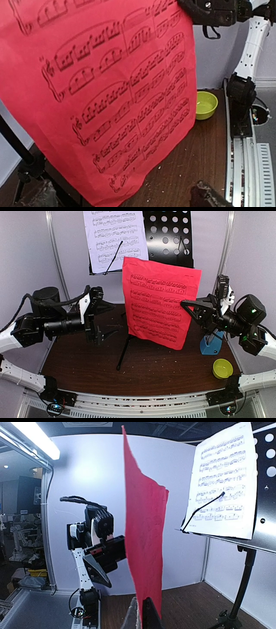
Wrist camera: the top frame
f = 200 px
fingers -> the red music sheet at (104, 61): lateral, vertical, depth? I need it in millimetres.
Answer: 13 millimetres left; 49 millimetres up; 67 millimetres forward
